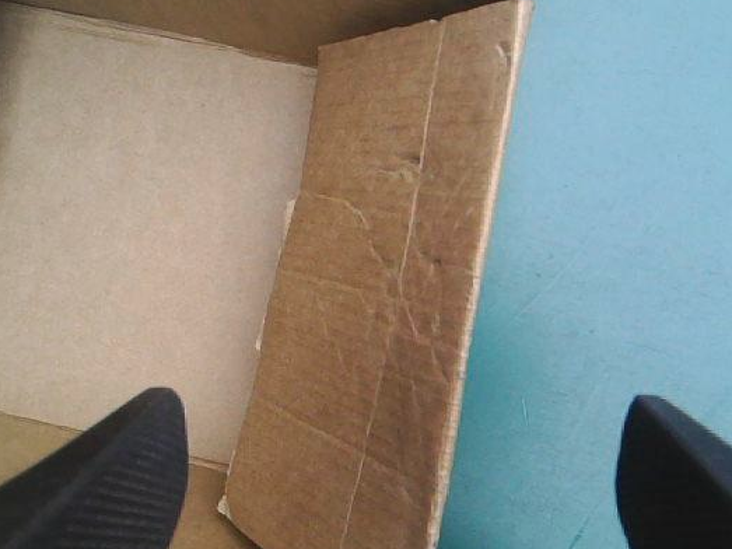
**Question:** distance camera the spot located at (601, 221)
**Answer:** around 28.7cm

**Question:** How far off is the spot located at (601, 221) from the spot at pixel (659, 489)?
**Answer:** around 19.8cm

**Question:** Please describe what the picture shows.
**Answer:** An open, empty-looking cardboard box with a creased flap rests on a blue surface, with two dark gripper fingers visible at the lower edges of the view.

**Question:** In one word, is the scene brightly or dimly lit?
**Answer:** Brightly

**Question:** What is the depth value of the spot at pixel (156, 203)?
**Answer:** around 30.0cm

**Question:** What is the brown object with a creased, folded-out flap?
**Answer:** A cardboard box

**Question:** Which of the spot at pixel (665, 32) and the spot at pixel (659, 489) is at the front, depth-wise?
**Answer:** the spot at pixel (659, 489)

